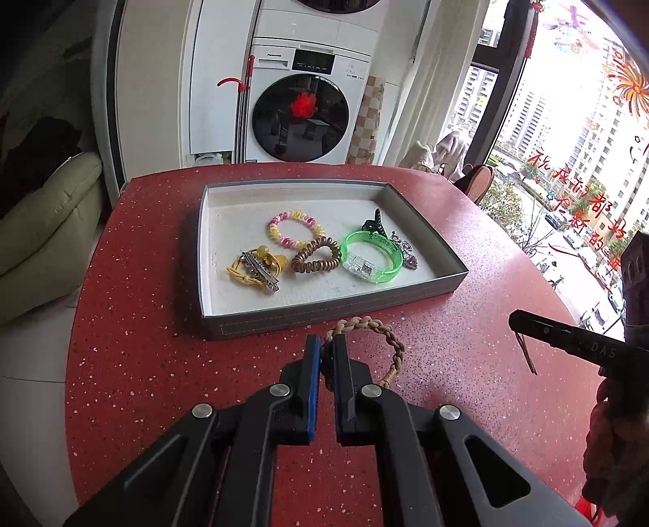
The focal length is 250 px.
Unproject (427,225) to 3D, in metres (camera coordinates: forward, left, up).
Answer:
(0.328, -0.142, 0.073)

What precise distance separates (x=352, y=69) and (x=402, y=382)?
1.324 meters

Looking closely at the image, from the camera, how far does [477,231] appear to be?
17.03 inches

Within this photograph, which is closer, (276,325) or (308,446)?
(308,446)

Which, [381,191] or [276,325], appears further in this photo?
[381,191]

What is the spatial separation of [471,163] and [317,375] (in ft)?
4.419

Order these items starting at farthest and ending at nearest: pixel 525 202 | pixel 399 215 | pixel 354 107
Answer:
pixel 525 202, pixel 354 107, pixel 399 215

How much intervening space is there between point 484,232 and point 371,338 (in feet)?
1.269

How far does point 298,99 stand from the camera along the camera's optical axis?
38.26 inches

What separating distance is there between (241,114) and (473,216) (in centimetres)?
89.6

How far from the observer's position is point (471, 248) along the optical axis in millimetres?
380

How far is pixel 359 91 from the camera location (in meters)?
1.027

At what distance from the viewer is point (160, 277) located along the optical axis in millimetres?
223

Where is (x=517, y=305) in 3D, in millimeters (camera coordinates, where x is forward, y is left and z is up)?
(307, -296, -44)

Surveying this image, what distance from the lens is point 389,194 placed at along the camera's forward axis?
392mm

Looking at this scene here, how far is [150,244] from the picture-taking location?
0.821 feet

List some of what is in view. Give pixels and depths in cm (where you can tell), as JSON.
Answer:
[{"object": "braided beige bracelet", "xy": [377, 328]}, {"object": "cream sofa", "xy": [45, 215]}, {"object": "grey tray", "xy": [325, 314], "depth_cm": 21.8}, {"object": "pink-yellow bead bracelet", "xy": [295, 229]}, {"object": "clip", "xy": [254, 268], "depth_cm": 24.3}, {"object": "green bangle", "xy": [372, 256]}]

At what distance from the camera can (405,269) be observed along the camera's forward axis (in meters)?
0.297
